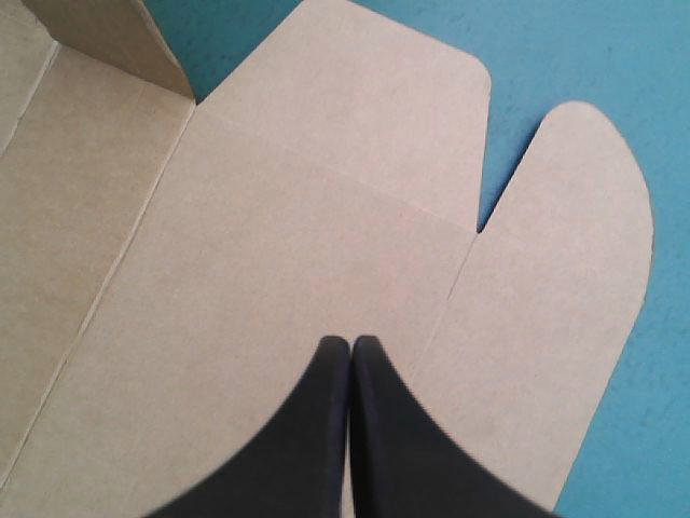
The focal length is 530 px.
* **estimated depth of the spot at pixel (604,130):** 0.315 m.
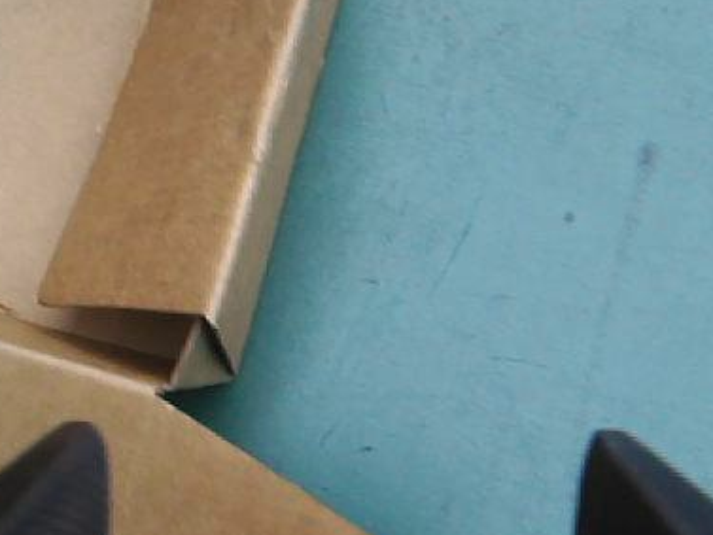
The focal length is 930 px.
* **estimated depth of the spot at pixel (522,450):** 0.310 m.
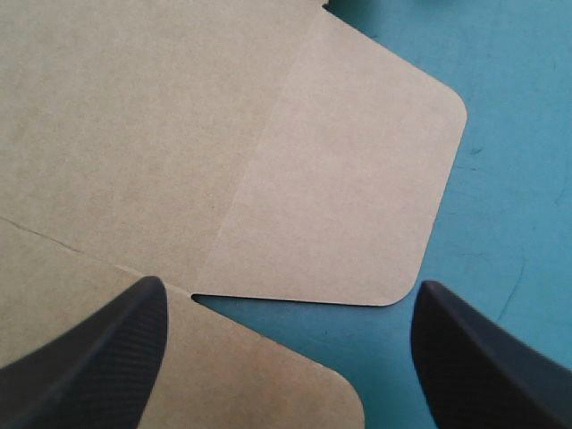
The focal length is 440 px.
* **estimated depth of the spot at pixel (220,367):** 0.206 m.
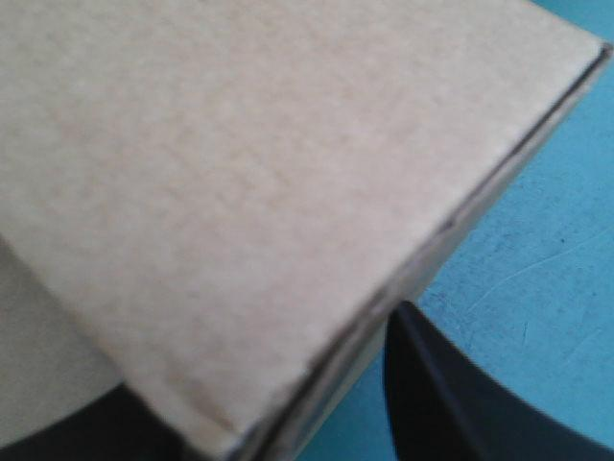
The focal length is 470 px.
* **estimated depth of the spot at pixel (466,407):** 0.074 m.
